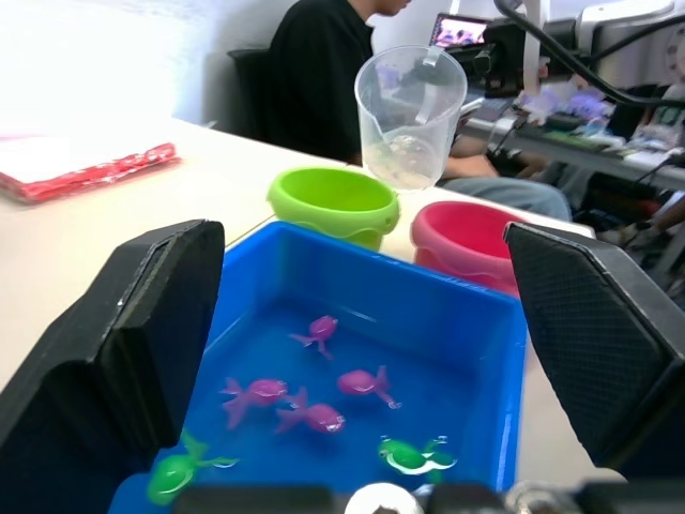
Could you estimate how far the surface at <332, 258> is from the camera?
around 11.8 inches
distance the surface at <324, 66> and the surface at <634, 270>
around 38.0 inches
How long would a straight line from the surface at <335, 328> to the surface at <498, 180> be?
around 25.4 inches
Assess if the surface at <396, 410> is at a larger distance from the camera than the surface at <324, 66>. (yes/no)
no
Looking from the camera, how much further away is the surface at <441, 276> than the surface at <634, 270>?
around 8.2 inches
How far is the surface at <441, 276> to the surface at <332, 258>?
around 3.0 inches
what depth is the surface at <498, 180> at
around 32.9 inches
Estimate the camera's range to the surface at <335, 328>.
around 12.3 inches
